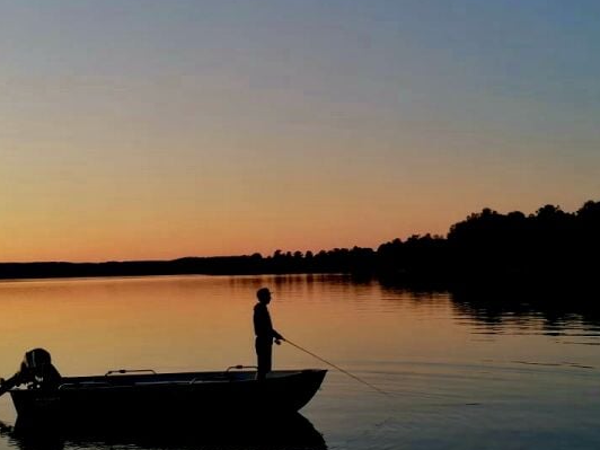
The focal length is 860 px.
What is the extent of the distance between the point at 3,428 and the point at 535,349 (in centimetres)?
3037

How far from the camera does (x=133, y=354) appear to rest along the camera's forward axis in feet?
187

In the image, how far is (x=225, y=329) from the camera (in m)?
75.1

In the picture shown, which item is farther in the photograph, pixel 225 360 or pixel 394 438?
pixel 225 360

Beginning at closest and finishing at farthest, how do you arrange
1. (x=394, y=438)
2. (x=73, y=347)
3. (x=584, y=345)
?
1. (x=394, y=438)
2. (x=584, y=345)
3. (x=73, y=347)

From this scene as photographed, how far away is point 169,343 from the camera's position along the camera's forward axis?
208 ft

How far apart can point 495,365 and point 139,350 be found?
2732 cm

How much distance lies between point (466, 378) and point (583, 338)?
18.9 m

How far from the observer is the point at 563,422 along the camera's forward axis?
27416mm

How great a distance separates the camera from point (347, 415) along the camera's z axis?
3024 cm

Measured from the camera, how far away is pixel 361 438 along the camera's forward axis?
25777 millimetres

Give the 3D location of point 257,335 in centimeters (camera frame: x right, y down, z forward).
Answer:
(-139, 361, 2774)

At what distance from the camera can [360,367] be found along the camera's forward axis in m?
45.0

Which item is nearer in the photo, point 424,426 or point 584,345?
point 424,426

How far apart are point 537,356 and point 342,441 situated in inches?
895

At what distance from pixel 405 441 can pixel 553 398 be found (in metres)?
9.63

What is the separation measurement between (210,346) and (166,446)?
34216mm

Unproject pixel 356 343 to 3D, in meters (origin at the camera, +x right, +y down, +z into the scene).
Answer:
(3.85, 8.10, 58.29)

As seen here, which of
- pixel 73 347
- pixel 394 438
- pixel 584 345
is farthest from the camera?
pixel 73 347

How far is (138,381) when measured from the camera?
98.8ft

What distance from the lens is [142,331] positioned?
7587 cm

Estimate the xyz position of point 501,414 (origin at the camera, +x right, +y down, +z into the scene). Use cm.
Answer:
(677, 641, 2898)

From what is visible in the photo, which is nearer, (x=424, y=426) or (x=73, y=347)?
(x=424, y=426)
